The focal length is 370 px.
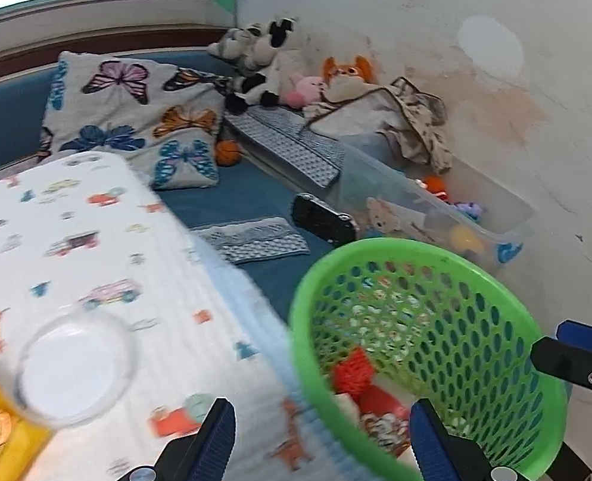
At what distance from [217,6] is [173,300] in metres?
1.742

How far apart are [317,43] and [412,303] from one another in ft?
3.575

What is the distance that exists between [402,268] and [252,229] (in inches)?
21.93

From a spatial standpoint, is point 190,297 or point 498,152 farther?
point 498,152

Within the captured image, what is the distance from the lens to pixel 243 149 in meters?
1.246

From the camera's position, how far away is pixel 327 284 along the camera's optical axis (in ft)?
1.047

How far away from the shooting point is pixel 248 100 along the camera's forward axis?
118.1 cm

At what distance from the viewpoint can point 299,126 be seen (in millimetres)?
1053

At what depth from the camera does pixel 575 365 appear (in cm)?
13.0

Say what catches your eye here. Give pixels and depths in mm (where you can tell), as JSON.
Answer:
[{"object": "car-print blanket", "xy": [23, 266], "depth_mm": 270}, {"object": "clear round lid", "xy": [74, 370]}]

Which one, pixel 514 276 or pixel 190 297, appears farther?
pixel 514 276

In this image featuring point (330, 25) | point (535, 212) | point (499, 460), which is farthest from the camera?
point (330, 25)

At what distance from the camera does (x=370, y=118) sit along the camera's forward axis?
3.115ft

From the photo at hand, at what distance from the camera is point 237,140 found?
4.086 ft

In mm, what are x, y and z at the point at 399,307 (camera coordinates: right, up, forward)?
(121, -76, 411)

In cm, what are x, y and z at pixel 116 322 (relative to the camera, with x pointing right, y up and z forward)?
(-13.2, -5.4, 24.0)

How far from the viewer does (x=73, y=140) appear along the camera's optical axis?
2.941 feet

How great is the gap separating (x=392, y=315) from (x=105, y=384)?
323 millimetres
